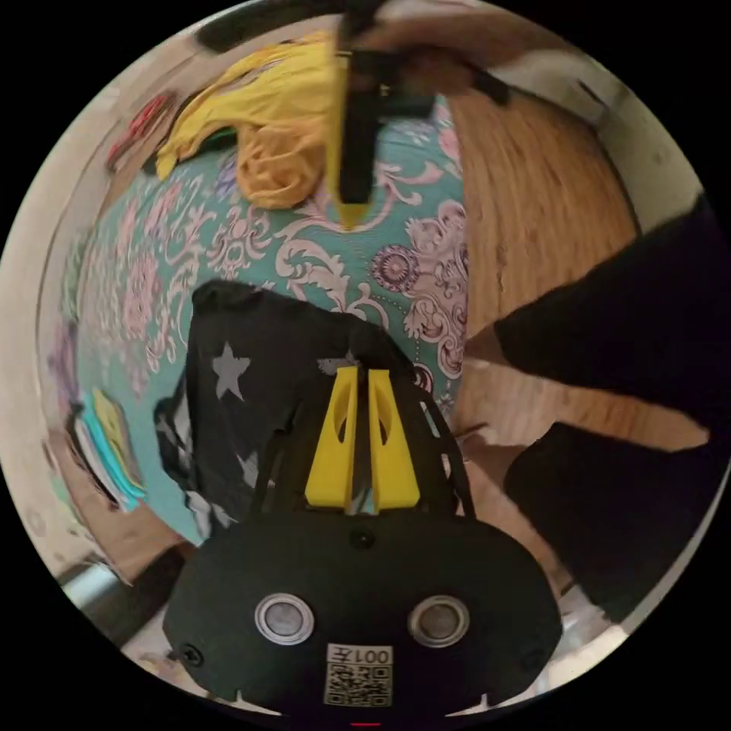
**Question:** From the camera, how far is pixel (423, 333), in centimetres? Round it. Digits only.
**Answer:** 23

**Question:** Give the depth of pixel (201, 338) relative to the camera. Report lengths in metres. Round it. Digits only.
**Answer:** 0.28

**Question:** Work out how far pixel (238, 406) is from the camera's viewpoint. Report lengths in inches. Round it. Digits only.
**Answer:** 11

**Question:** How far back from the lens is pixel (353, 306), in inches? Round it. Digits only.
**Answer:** 9

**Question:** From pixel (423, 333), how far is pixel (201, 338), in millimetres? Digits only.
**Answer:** 323

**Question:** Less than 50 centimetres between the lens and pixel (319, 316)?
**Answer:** yes

